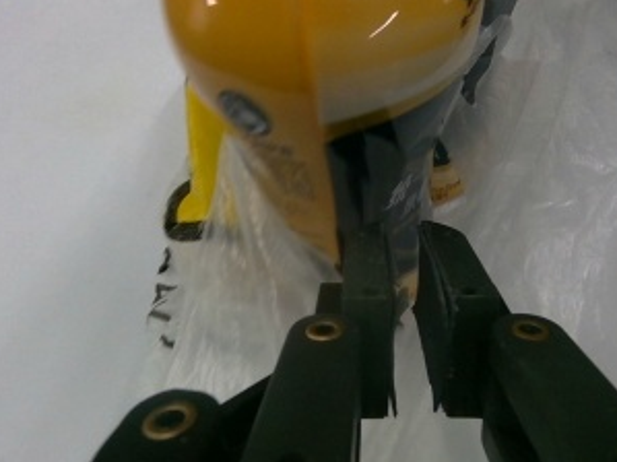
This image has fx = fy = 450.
Depth estimate for the spot at [188, 50], please.
Answer: ~74mm
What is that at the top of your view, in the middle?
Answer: It's a glossy orange-yellow item that looks like packaging, with a dark oval logo on it.
From this vantage point, how far off is the point at [314, 67]?
Answer: ~68mm
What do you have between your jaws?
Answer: The end of an orange and black package.
Checking: how far is the spot at [523, 42] from my camera right now?
Answer: ~236mm
How far back from the lens is the spot at [182, 281]?
Answer: ~192mm
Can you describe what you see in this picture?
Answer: Black gripper jaws are closing around part of a shiny orange-yellow and black package, with crinkled clear plastic on a white surface behind it.
